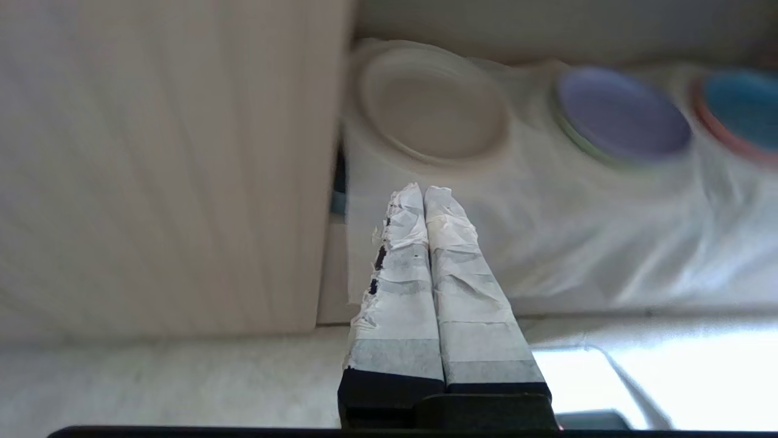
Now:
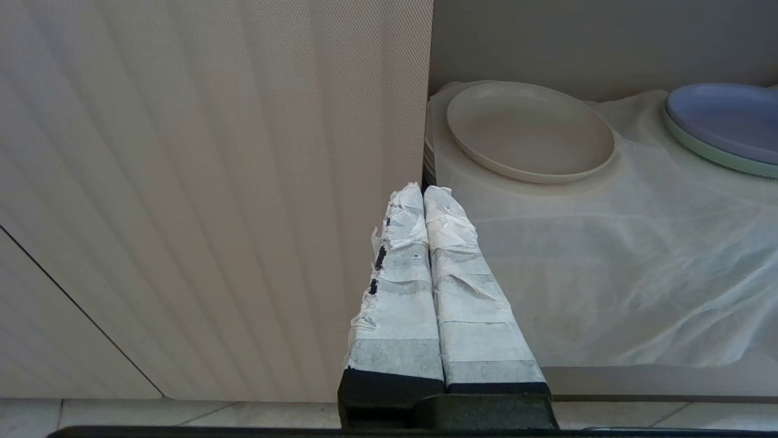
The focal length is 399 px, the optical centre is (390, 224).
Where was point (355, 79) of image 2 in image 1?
[268, 96]
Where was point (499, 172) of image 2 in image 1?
[405, 154]
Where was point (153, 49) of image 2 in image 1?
[35, 52]
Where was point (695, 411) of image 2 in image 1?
[545, 326]
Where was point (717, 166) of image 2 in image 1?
[583, 154]
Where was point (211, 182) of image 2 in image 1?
[115, 172]
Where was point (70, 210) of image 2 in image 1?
out of view
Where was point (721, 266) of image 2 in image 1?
[571, 237]
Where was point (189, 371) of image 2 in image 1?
[98, 319]
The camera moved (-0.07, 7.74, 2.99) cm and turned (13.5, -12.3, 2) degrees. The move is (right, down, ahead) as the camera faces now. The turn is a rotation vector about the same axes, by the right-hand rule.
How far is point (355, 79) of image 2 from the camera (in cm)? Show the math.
Same point in image 1: (268, 96)
Lens distortion: small
Without the rotation = (268, 96) rotated by (-13.5, 12.3, -2) degrees = (358, 200)
Disparity in y = 200 - 79 = 121 px
Pixels from centre = 200 - 224 = -24 px
Depth = (focal length * move down - pixels from centre * move ahead) / disparity = (399 * 7.74 - (-24) * 2.99) / 121 = (3088.26 - (-71.76)) / 121 = 3160.02 / 121 = 26.1 cm
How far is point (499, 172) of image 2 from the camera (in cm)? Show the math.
Same point in image 1: (405, 154)
Lens distortion: small
Without the rotation = (405, 154) rotated by (-13.5, 12.3, -2) degrees = (492, 246)
Disparity in y = 246 - 172 = 74 px
Pixels from centre = 246 - 224 = 22 px
Depth = (focal length * move down - pixels from centre * move ahead) / disparity = (399 * 7.74 - 22 * 2.99) / 74 = (3088.26 - 65.78) / 74 = 3022.48 / 74 = 40.8 cm
